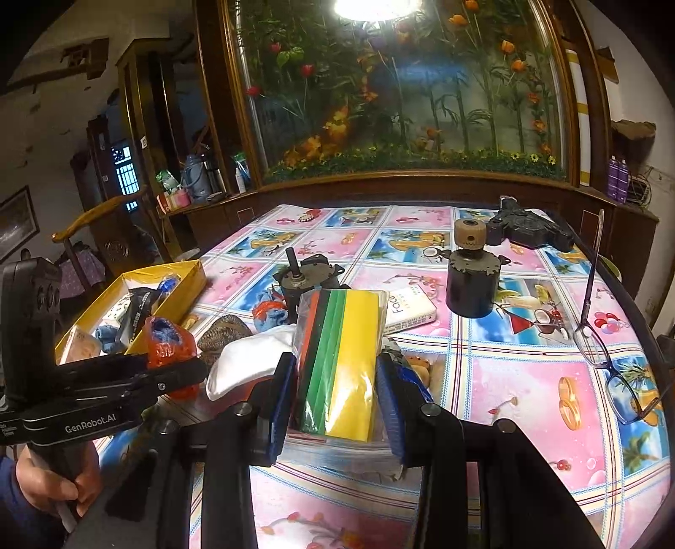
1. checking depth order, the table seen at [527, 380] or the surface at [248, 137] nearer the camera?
table seen at [527, 380]
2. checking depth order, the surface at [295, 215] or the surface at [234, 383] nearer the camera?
surface at [234, 383]
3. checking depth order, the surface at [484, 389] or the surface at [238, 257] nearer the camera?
surface at [484, 389]
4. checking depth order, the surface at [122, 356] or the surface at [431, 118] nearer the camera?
surface at [122, 356]
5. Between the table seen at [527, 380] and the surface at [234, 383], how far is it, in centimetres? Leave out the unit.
23
